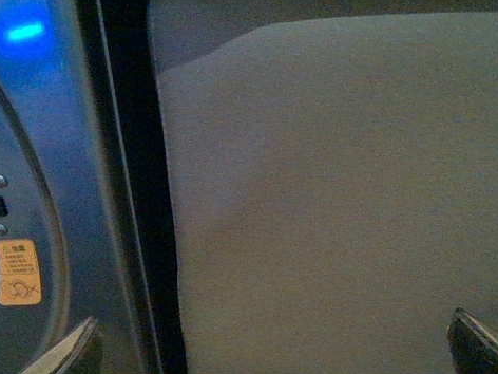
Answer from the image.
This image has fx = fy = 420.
- I need the approach-axis distance from the fingertips to the machine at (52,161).
A: 109.4cm
B: 59.2cm
C: 17.4cm
D: 32.1cm
- C
- Are my finger tips less than 50cm off from the sticker?
A: Yes
B: No
- A
- Could you tell me how far to the left or right the machine is from the fingers?
A: 12.2cm right
B: 12.2cm left
- B
